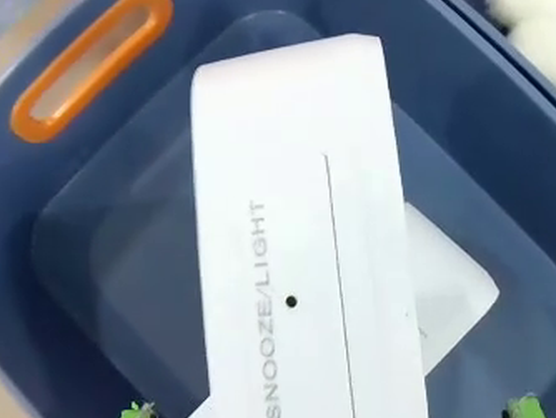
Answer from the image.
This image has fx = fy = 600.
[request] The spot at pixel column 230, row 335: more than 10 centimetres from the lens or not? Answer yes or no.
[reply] Yes
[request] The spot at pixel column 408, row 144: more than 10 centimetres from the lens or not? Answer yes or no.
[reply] Yes
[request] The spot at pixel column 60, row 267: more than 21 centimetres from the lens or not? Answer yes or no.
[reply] Yes
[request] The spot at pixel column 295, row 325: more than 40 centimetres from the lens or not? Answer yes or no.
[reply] No
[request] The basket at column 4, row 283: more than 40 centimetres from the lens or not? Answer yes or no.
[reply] No
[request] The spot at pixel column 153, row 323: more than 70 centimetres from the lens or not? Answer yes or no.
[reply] No
